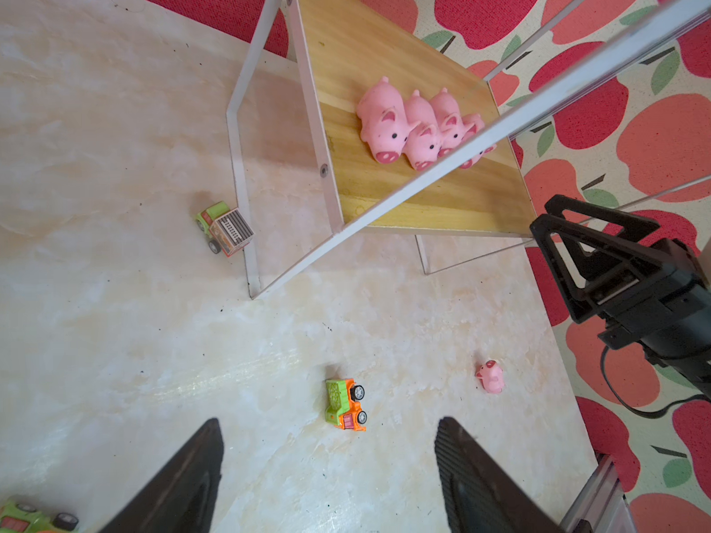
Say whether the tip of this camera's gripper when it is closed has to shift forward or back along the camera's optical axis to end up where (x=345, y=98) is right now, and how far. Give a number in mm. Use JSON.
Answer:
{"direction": "forward", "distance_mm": 107}

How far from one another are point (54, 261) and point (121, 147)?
0.109m

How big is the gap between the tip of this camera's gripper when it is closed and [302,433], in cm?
22.1

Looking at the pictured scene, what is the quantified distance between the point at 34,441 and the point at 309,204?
29.9 centimetres

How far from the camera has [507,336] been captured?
578mm

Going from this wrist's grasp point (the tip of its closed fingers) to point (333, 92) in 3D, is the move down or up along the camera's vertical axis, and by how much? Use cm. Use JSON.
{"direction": "up", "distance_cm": 15.7}

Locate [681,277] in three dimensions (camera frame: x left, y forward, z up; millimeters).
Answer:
(-204, 206, -6)

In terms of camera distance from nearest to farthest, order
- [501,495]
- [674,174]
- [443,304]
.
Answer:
[501,495] < [443,304] < [674,174]

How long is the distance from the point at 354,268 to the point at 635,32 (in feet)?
1.050

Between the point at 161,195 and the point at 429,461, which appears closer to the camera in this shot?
the point at 161,195

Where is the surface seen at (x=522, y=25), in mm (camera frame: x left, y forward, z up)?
(-280, 522, 382)

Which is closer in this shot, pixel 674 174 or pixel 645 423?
pixel 674 174

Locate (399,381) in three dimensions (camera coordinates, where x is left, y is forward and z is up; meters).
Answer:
(-0.053, 0.382, -0.134)

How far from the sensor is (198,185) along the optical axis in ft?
0.933

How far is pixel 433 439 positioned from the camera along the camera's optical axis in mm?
391

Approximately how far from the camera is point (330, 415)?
299mm

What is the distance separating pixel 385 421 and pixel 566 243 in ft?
0.835

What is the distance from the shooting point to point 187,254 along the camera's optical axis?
26.1 centimetres

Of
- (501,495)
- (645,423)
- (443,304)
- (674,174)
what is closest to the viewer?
(501,495)

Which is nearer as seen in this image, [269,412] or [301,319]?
[269,412]

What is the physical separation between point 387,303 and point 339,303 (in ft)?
0.259

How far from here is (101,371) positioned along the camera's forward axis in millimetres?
204

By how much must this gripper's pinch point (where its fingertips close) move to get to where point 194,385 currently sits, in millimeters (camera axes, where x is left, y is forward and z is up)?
(125, 144, -43)

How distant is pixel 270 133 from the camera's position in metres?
0.357

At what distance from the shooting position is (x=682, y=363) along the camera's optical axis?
243 mm

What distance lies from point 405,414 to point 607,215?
0.283 meters

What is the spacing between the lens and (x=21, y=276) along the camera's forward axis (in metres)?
0.189
